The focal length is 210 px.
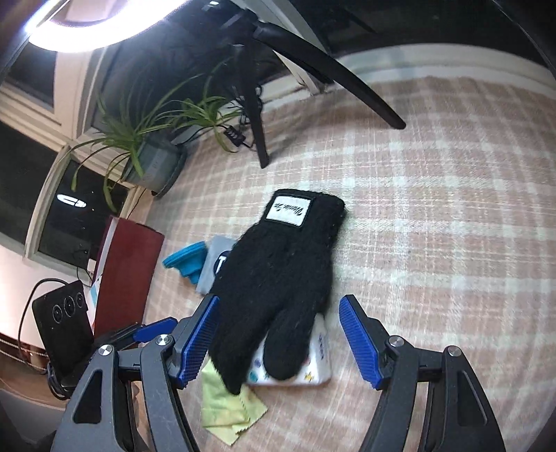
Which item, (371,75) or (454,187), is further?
(371,75)

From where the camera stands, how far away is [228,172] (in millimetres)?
309

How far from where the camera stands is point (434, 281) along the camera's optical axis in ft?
0.387

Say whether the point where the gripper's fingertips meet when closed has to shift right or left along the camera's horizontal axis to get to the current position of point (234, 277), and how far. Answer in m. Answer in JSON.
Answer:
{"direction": "left", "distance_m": 0.041}

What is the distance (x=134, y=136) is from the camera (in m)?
0.342

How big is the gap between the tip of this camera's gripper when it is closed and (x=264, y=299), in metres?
0.031

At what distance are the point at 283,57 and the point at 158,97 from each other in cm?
28.9

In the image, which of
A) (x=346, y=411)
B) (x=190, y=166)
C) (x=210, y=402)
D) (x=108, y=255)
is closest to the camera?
(x=346, y=411)

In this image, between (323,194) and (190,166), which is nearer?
(323,194)

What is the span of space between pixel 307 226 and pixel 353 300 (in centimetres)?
7.8

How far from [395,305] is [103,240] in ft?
1.947

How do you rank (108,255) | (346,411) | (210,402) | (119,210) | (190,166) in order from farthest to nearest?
1. (119,210)
2. (190,166)
3. (108,255)
4. (210,402)
5. (346,411)

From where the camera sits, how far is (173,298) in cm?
29.3

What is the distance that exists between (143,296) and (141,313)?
36mm

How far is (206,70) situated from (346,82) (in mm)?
293

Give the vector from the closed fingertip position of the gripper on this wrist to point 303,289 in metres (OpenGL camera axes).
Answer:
(0.016, 0.003, -0.017)

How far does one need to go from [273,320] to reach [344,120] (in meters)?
0.220

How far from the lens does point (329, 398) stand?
0.132m

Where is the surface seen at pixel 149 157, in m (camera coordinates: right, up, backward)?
(-0.274, 0.177, -0.372)

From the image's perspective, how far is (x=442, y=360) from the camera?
0.057 meters

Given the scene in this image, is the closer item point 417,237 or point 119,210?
point 417,237

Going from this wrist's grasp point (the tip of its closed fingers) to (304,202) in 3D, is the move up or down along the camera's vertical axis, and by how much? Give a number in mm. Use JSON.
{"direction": "up", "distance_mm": 68}

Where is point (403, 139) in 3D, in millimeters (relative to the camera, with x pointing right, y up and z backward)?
(117, 96, -161)

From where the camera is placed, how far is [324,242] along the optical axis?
0.530ft

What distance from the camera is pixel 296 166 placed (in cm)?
23.0

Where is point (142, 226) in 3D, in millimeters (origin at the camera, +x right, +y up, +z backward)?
(-249, 27, -336)

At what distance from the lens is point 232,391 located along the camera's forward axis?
5.61 inches
